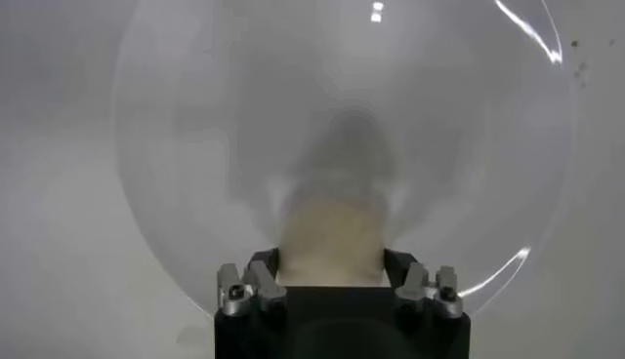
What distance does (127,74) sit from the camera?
0.700 ft

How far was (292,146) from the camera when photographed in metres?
0.237

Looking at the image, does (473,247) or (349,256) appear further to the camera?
(473,247)

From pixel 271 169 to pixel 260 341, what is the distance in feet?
0.440

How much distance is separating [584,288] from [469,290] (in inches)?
3.97

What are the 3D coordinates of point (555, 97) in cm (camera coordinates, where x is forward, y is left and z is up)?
(23.9, -18.1, 6.3)

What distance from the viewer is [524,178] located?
0.813 feet

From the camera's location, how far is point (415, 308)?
0.141 meters

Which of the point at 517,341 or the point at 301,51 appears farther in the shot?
the point at 517,341

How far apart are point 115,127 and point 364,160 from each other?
0.580ft

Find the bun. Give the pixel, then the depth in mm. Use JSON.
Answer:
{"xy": [330, 239], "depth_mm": 229}

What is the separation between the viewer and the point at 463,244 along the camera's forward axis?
24.9cm

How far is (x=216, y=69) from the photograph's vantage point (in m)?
0.227

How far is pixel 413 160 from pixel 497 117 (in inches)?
2.86

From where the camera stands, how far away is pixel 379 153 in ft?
0.792

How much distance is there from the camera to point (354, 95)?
0.778ft

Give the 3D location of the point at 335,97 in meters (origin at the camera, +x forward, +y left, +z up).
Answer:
(0.236, -0.014, 0.062)

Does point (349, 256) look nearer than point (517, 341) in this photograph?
Yes
